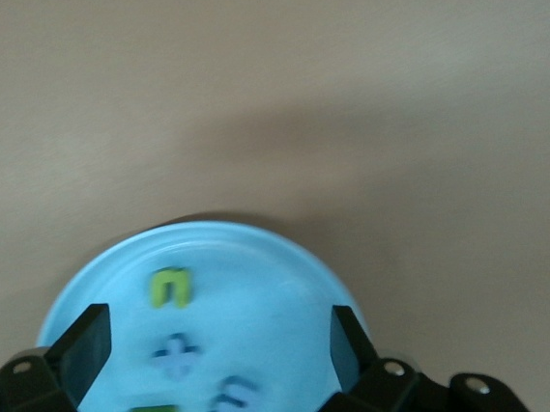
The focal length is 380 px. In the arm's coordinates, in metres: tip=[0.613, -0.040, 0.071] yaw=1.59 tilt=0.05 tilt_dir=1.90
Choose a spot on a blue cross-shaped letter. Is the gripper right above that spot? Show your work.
Blue cross-shaped letter: at (178, 356)
Spot straight below the gripper: (222, 274)
Error right in the image ≈ -0.030 m
Error up in the image ≈ -0.052 m
Image right, in the arm's axes = (cos(yaw), sin(yaw)) = (cos(1.59), sin(1.59)) = (-0.019, 1.000)
Image up, in the arm's axes = (-sin(yaw), cos(yaw)) = (-1.000, -0.019)
Move = error right * image right + error up * image up = -0.030 * (-0.019, 1.000) + (-0.052) * (-1.000, -0.019) = (0.053, -0.029) m
Target = tip + move = (0.613, -0.040) + (0.053, -0.029) = (0.666, -0.069) m
Distance to move = sqrt(0.053^2 + (-0.029)^2) = 0.060 m
Lined up (within 0.02 m)? 0.060 >= 0.02, so no
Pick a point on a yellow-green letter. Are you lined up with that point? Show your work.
Yellow-green letter: at (170, 275)
Spot straight below the gripper: (222, 274)
Error right in the image ≈ -0.031 m
Error up in the image ≈ 0.003 m
Image right, in the arm's axes = (cos(yaw), sin(yaw)) = (cos(1.59), sin(1.59)) = (-0.019, 1.000)
Image up, in the arm's axes = (-sin(yaw), cos(yaw)) = (-1.000, -0.019)
Move = error right * image right + error up * image up = -0.031 * (-0.019, 1.000) + 0.003 * (-1.000, -0.019) = (-0.002, -0.031) m
Target = tip + move = (0.613, -0.040) + (-0.002, -0.031) = (0.611, -0.071) m
Distance to move = sqrt((-0.002)^2 + (-0.031)^2) = 0.031 m
Lined up (within 0.02 m)? 0.031 >= 0.02, so no
